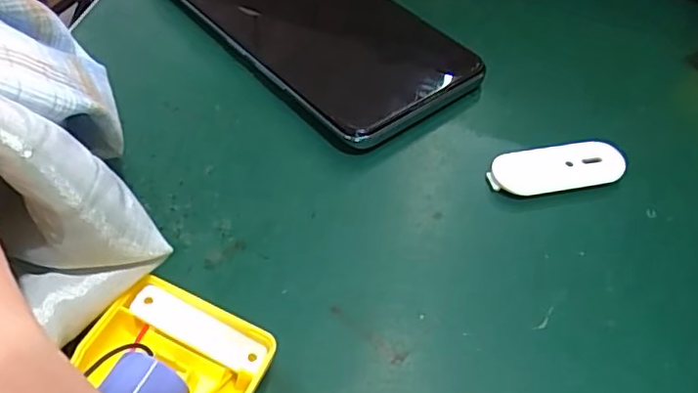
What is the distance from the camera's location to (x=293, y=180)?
0.21 m

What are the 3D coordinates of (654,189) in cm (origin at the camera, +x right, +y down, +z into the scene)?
(11.2, -0.3, 21.5)

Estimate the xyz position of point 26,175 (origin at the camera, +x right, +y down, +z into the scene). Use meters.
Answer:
(-0.062, -0.004, 0.114)

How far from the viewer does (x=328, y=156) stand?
21.7 cm

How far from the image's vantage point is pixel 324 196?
8.02 inches

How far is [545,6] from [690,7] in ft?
0.24

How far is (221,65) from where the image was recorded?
9.75 inches

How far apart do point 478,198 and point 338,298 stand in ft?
0.21

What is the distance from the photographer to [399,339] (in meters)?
0.17

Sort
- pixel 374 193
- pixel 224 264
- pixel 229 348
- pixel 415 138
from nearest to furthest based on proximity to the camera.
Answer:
1. pixel 229 348
2. pixel 224 264
3. pixel 374 193
4. pixel 415 138

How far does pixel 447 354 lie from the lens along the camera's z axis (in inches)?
6.64

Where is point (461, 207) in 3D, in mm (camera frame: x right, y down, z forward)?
(39, 4, 204)

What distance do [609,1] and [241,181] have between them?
0.701 ft

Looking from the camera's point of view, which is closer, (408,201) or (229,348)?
(229,348)

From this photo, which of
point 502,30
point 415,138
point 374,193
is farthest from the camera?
point 502,30

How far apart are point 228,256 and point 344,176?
0.05 meters

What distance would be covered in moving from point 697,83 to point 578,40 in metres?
0.06

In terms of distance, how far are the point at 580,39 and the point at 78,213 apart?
242mm

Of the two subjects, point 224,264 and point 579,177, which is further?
point 579,177

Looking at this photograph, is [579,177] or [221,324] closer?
[221,324]

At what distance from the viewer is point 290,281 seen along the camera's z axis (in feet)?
0.60

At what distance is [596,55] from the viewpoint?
27.9 cm

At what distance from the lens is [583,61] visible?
276 mm
